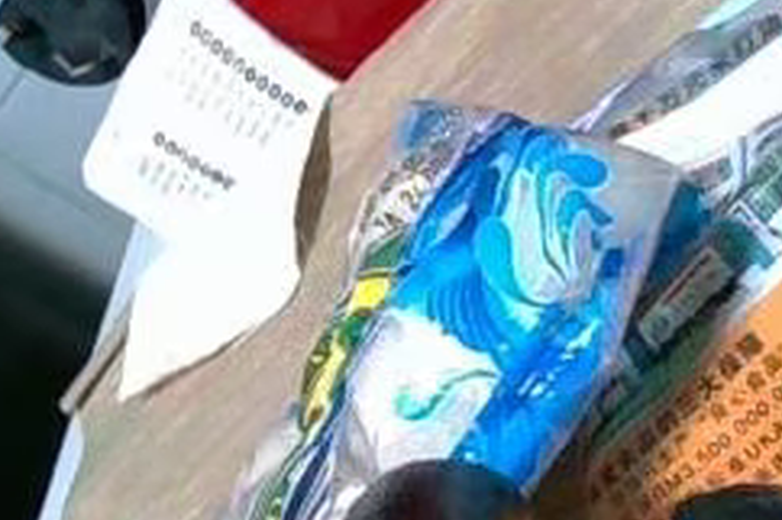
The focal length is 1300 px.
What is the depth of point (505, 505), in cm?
9.5
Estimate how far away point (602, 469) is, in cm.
15.0
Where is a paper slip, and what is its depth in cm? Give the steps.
Position in the image: (211, 121)
Opposite edges: (160, 380), (232, 6)
Apparent size = √((232 - 160)² + (380 - 6)²) = 381 px
True size ≈ 10.1 cm
Distance from the camera = focal length × true size / apparent size = 1300 × 10.1 / 381 = 34.5 cm
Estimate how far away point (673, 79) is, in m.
0.171
